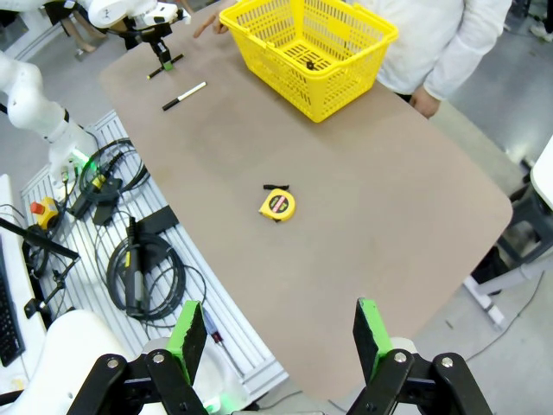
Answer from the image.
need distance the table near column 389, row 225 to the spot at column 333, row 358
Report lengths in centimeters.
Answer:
26.6
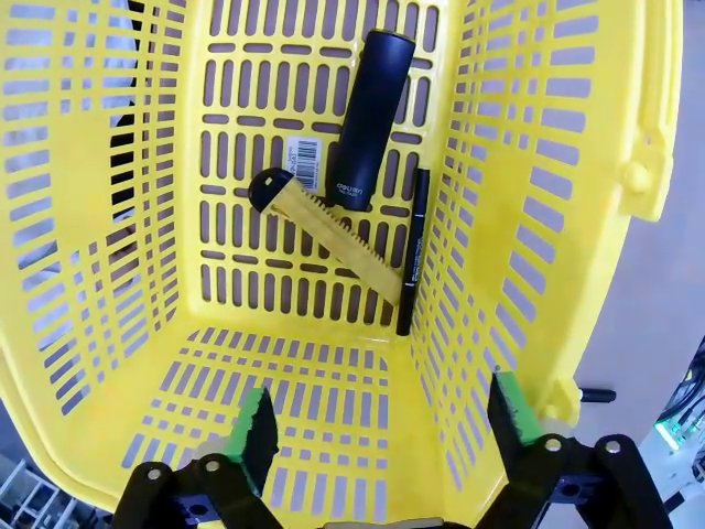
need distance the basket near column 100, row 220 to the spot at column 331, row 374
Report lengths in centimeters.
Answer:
19.4
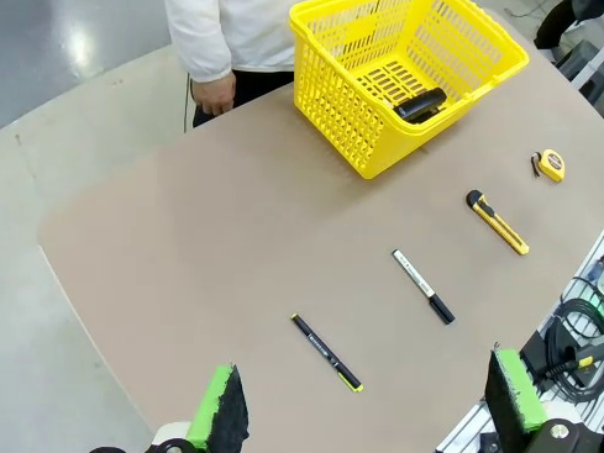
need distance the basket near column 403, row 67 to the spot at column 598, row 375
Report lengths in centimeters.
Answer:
79.3
